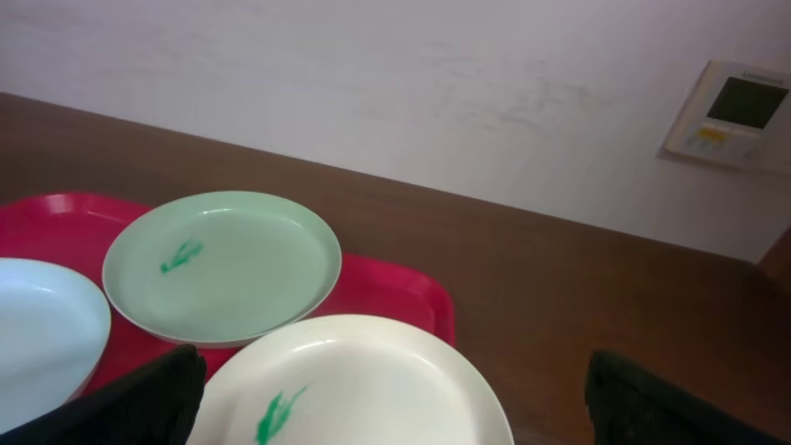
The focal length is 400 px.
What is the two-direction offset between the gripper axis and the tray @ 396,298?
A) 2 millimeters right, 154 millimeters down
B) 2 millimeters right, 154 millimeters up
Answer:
A
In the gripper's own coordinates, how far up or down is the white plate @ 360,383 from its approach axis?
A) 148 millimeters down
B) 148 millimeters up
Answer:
A
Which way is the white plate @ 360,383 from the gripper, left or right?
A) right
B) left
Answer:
B
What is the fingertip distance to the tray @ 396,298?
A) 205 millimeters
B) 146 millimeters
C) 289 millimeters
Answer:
C
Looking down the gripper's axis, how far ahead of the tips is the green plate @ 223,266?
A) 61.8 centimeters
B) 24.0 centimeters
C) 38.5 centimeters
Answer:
B
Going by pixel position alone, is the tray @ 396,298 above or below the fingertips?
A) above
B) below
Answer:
A
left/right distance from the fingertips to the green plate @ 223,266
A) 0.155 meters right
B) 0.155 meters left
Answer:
B
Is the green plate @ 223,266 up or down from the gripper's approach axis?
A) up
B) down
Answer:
B
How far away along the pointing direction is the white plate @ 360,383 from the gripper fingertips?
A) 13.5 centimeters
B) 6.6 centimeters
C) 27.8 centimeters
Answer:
A
